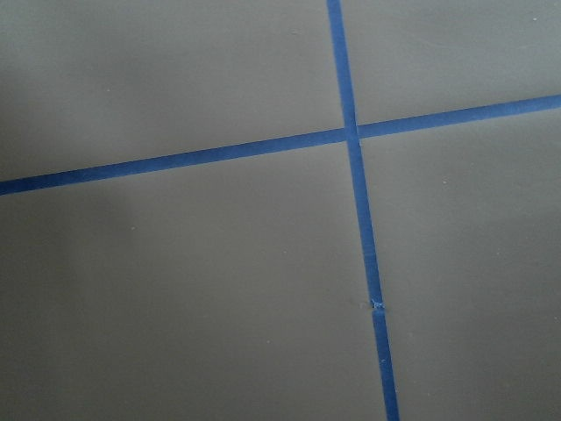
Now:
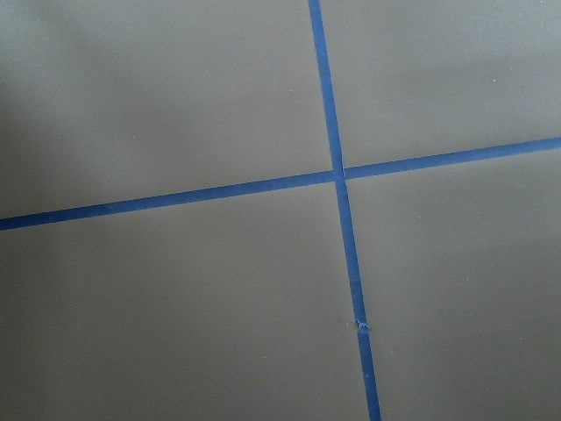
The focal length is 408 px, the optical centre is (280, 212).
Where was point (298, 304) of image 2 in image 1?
[305, 283]
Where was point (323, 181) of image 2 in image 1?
[333, 140]
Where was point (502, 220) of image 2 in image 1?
[539, 184]
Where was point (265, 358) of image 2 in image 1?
[267, 343]
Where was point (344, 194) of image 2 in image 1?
[358, 155]
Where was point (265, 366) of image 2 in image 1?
[267, 351]
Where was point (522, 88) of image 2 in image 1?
out of view
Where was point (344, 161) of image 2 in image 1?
[357, 117]
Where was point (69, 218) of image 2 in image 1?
[38, 187]
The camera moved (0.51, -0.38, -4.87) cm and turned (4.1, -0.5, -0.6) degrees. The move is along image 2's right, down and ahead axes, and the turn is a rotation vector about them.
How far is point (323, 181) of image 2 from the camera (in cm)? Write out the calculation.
In image 1: (333, 140)
Lens distortion: small
With the camera's turn undone = (333, 140) rotated by (-4.1, 0.5, 0.6) degrees = (337, 170)
Disparity in x = 337 - 323 = 14 px
Pixels from centre = 337 - 280 = 57 px
Depth = (focal length · move right - pixels from centre · move ahead) / disparity = (408 · 0.51 - 57 · (-4.87)) / 14 = (208.08 - (-277.59)) / 14 = 485.67 / 14 = 34.7 cm
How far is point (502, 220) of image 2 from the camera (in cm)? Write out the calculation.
In image 1: (539, 184)
Lens distortion: small
With the camera's turn undone = (539, 184) rotated by (-4.1, 0.5, 0.6) degrees = (544, 216)
Disparity in x = 544 - 502 = 42 px
Pixels from centre = 544 - 280 = 264 px
Depth = (focal length · move right - pixels from centre · move ahead) / disparity = (408 · 0.51 - 264 · (-4.87)) / 42 = (208.08 - (-1285.68)) / 42 = 1493.76 / 42 = 35.6 cm
